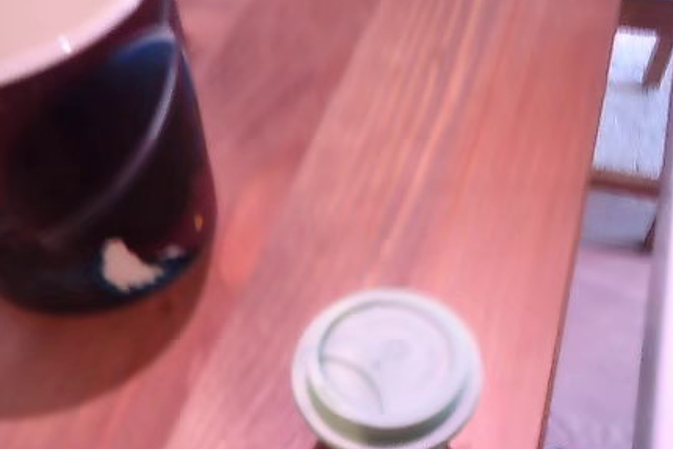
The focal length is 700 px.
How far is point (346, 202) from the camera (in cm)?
20.9
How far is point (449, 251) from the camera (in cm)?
19.8
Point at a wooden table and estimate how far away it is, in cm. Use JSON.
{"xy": [412, 127], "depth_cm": 22.5}
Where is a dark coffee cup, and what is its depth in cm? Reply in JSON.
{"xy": [38, 157], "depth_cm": 13.8}
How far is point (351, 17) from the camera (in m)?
0.257
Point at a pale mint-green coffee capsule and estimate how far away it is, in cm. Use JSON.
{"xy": [385, 380], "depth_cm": 13.1}
